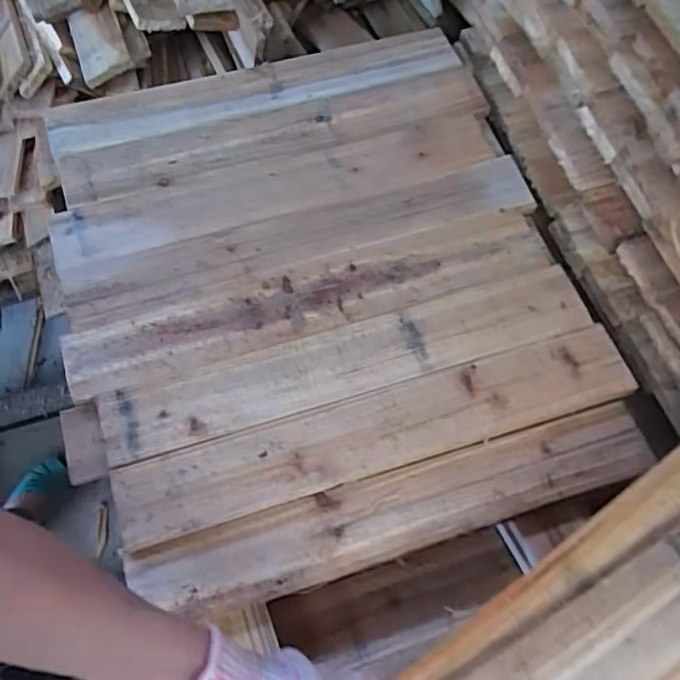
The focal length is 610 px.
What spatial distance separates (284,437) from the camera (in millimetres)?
560

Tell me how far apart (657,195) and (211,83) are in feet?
1.619

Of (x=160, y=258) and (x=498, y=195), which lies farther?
(x=498, y=195)

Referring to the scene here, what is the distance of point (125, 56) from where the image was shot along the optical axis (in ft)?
2.751

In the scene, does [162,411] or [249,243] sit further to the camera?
[249,243]

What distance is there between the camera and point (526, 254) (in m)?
0.670

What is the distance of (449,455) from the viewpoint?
1.912ft

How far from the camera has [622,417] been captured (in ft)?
2.035

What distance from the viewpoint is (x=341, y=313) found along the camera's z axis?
0.620m

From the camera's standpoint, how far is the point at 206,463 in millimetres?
542

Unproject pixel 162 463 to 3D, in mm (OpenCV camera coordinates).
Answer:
(-161, 111, 539)

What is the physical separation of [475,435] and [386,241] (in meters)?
0.218

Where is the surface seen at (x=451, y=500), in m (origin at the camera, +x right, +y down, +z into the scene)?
(0.099, 0.145, 0.569)

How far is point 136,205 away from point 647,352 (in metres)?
0.555

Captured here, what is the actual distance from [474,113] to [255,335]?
38.6 centimetres

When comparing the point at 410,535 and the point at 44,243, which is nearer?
the point at 410,535

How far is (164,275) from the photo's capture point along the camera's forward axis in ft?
2.012

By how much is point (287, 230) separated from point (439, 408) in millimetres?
241

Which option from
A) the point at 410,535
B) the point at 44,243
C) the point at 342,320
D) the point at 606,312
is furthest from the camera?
the point at 44,243

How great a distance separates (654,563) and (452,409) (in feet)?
0.640

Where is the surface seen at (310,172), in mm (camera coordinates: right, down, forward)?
(-35, -187, 686)

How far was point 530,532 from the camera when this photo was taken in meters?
0.574

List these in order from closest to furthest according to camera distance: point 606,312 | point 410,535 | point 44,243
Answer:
point 410,535 → point 606,312 → point 44,243
